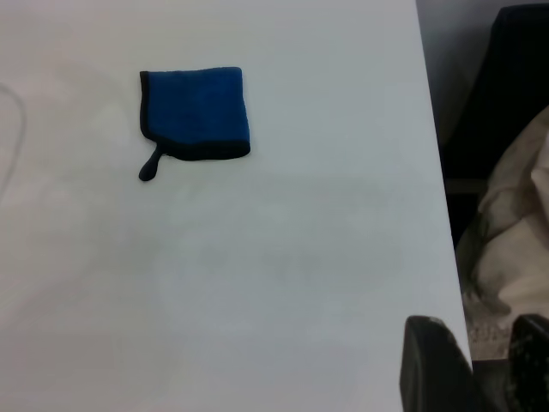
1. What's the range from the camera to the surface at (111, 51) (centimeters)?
It's roughly 60.9 centimeters from the lens.
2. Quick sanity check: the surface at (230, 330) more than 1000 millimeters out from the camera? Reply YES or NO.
NO
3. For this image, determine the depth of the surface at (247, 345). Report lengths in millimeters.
Roughly 458 millimeters from the viewpoint.
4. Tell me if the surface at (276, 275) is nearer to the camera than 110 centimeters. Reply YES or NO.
YES
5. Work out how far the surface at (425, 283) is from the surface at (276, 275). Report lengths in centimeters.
My estimate is 14.1 centimeters.
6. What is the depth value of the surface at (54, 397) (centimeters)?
42.9 centimeters, roughly.
